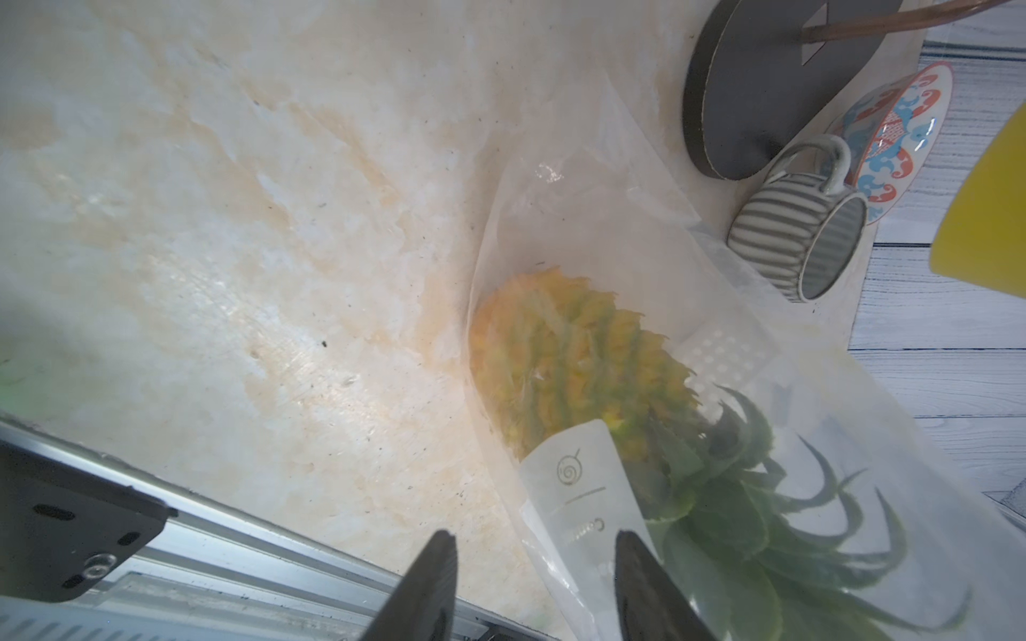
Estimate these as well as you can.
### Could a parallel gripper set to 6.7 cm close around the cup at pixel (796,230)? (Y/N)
N.

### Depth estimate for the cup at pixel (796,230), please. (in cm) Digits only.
28.9

